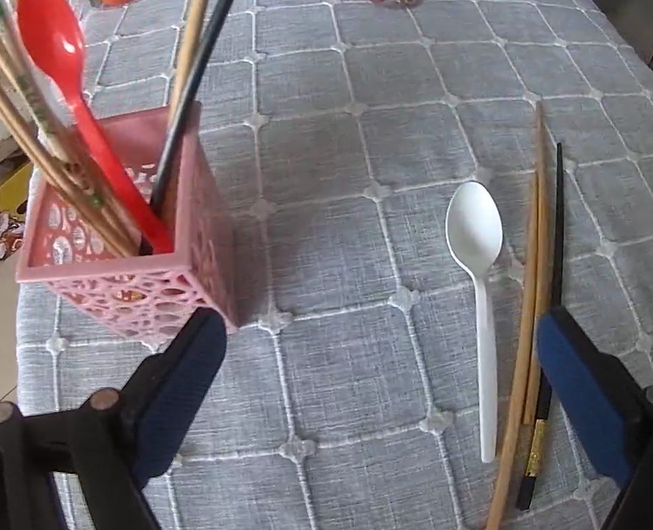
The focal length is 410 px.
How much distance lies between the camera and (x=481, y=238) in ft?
0.74

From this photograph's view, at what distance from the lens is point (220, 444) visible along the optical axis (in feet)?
0.63

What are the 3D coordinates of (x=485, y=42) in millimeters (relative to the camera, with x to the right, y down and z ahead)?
(135, -191, 297)

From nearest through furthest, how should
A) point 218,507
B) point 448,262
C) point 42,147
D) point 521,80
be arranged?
point 42,147
point 218,507
point 448,262
point 521,80

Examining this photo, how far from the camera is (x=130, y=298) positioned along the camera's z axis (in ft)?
0.52

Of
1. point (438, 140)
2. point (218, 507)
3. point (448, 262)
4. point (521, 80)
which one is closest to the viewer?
point (218, 507)

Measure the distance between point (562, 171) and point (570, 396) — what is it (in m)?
0.21

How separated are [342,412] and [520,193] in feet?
0.57

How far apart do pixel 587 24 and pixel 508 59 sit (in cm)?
14.3

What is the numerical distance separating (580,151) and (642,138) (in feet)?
0.25

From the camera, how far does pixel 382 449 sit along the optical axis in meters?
0.19

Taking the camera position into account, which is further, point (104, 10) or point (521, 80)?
point (104, 10)

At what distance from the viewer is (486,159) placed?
25.2 centimetres

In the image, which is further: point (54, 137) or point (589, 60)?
point (589, 60)

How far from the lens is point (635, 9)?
0.80 meters

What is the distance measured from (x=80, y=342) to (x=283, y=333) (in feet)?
0.41

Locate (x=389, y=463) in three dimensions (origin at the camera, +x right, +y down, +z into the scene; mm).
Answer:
(28, 100, 187)

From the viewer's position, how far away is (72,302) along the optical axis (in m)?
0.15

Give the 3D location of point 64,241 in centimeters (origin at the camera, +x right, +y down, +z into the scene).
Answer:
(-11.5, -0.5, 15.3)

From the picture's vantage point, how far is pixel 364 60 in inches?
11.33

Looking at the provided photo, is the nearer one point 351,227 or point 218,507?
point 218,507

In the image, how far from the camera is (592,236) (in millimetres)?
227
